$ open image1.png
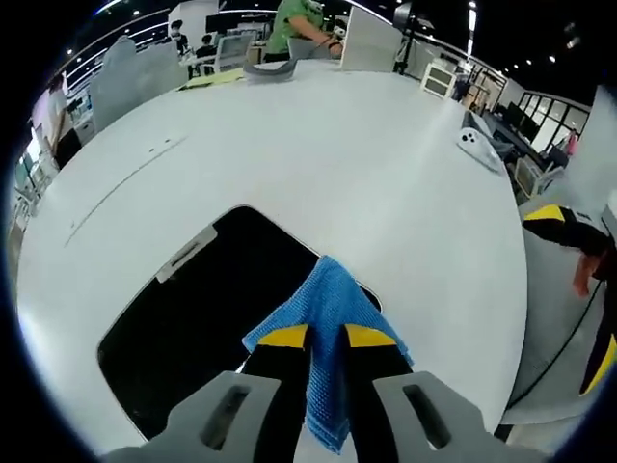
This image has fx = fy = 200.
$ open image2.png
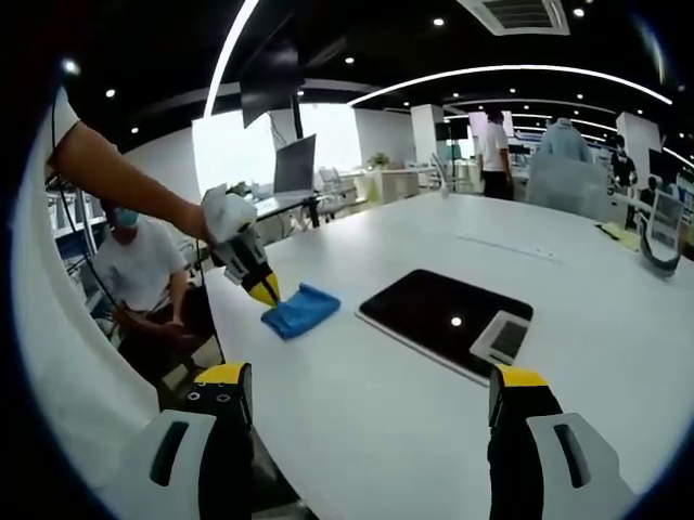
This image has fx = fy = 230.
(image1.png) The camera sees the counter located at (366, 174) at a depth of 24.4 cm.
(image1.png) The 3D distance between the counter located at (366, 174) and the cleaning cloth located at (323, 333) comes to 19.9 cm.
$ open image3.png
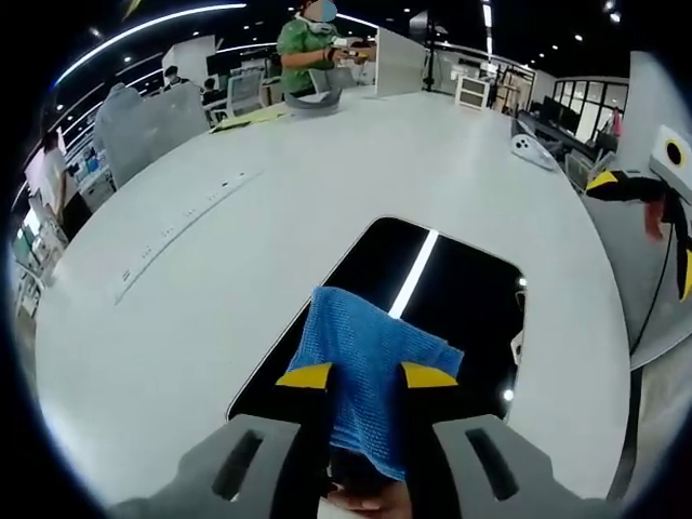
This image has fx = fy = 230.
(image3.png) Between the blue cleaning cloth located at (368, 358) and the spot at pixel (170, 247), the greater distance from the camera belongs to the spot at pixel (170, 247).
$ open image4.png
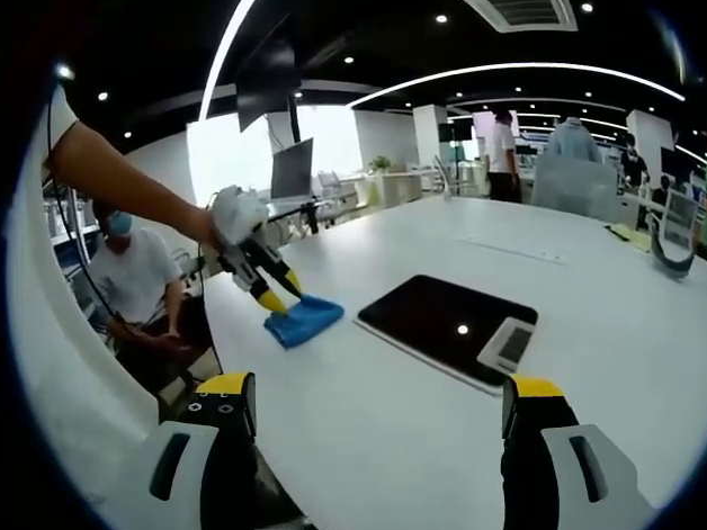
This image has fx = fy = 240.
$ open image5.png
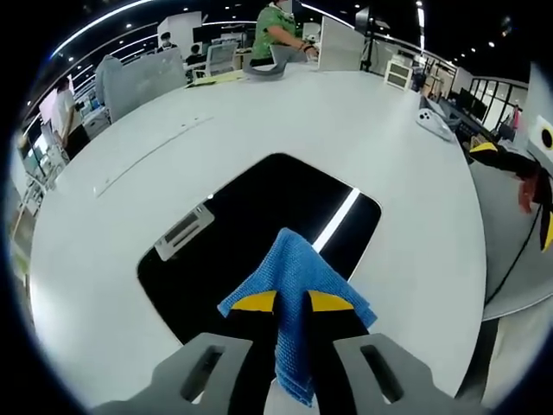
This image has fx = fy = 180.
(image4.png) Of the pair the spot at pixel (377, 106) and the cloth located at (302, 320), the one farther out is the spot at pixel (377, 106).
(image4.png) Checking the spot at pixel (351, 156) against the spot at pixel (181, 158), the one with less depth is the spot at pixel (181, 158).
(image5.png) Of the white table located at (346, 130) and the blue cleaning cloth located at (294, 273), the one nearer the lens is the blue cleaning cloth.
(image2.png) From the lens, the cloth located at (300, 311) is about 33.8 cm away.
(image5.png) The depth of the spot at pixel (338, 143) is 27.7 cm.
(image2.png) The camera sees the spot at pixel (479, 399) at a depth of 17.4 cm.
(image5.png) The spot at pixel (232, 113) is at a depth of 34.9 cm.
